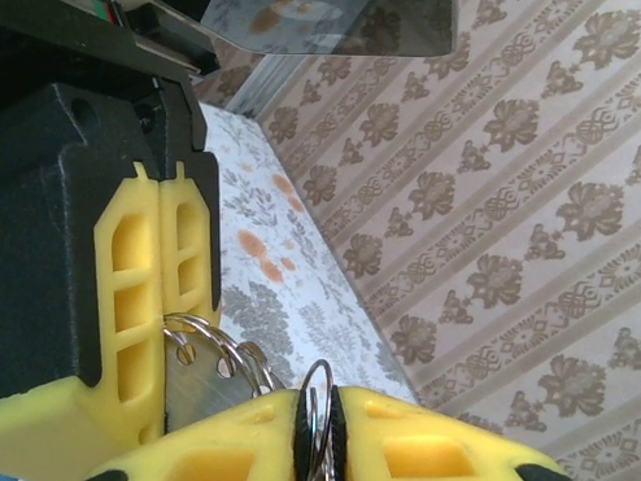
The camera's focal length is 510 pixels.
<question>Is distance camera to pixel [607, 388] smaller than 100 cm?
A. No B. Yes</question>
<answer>B</answer>
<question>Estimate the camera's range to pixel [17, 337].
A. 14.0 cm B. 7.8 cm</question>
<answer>B</answer>
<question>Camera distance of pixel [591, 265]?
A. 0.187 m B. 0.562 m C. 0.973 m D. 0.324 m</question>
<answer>B</answer>
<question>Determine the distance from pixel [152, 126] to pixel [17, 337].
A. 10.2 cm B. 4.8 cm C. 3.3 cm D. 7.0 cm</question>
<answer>B</answer>
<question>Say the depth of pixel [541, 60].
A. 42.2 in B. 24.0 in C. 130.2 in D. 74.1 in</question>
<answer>B</answer>
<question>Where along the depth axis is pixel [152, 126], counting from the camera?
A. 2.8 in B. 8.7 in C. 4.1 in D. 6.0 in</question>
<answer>C</answer>
